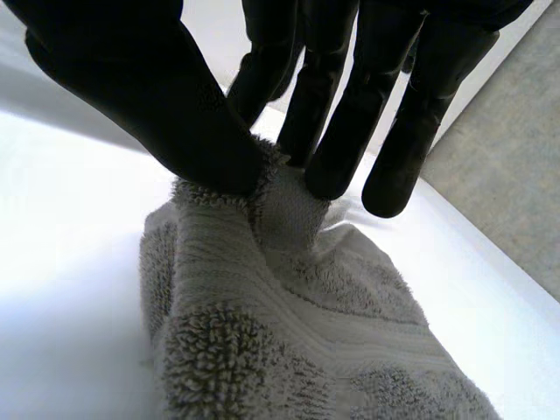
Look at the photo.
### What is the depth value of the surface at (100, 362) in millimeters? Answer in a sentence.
The surface at (100, 362) has a depth from the camera of 132 millimetres.

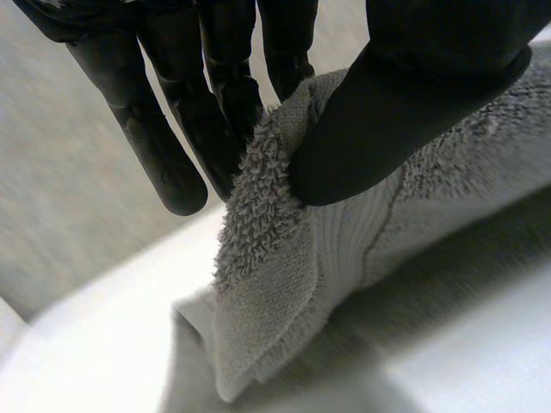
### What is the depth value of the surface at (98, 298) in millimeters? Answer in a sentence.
The surface at (98, 298) has a depth from the camera of 496 millimetres.

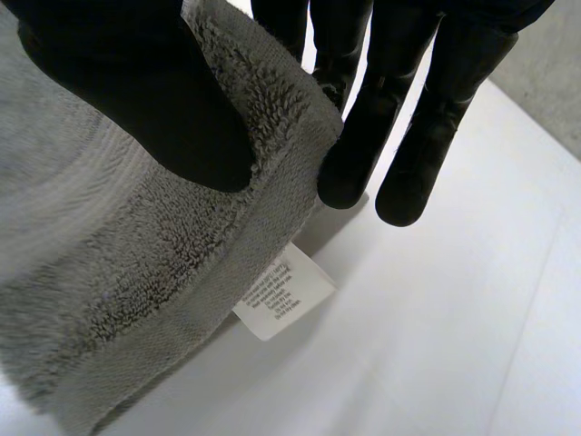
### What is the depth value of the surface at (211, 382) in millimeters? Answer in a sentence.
The surface at (211, 382) has a depth from the camera of 176 millimetres.

